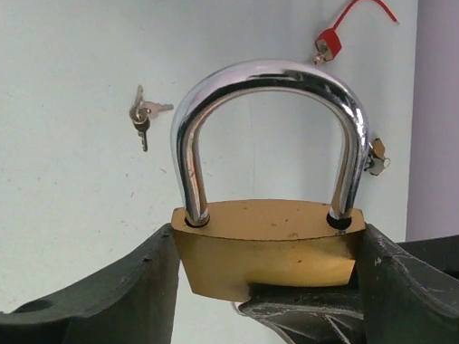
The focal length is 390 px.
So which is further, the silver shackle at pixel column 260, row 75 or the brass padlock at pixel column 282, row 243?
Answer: brass padlock
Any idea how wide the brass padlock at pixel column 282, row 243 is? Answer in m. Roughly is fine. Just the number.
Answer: 0.05
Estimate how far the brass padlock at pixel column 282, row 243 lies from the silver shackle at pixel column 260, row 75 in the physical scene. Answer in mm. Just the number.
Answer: 56
